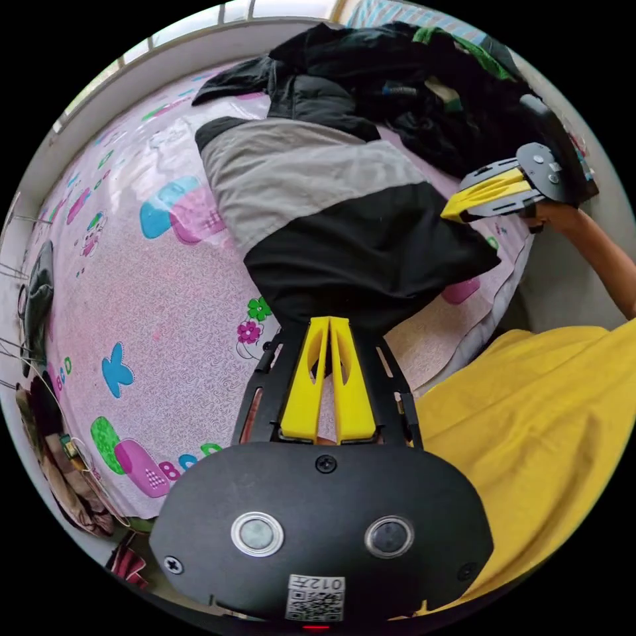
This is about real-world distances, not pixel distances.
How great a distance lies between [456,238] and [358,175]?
165 millimetres

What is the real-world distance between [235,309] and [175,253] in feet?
0.50

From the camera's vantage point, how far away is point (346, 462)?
4.6 cm

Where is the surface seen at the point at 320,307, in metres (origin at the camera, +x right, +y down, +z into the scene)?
(-0.002, -0.018, 0.212)

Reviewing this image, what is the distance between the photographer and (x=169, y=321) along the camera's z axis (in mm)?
224

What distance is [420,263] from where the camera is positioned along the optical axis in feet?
0.69

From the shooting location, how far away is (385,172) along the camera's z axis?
8.45 inches

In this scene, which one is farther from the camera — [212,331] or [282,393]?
[212,331]

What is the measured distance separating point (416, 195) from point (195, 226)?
0.35 m

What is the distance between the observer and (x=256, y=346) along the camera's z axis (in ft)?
0.80

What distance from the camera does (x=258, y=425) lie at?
6.1 cm

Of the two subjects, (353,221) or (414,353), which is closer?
(353,221)

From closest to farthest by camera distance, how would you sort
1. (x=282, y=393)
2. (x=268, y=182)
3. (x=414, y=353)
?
(x=282, y=393) < (x=268, y=182) < (x=414, y=353)

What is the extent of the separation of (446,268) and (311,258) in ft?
0.58

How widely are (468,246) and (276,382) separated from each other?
295 mm

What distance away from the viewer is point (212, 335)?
23.3 centimetres

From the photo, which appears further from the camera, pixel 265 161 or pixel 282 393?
pixel 265 161

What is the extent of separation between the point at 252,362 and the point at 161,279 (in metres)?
0.21

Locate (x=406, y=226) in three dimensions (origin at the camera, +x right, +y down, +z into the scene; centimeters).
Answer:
(11.2, -12.7, 21.1)

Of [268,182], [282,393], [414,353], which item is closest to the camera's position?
[282,393]

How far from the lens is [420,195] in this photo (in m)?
0.21

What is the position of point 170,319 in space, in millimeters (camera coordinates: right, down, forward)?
(-228, -5, 224)

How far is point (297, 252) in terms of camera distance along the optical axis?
0.20 m
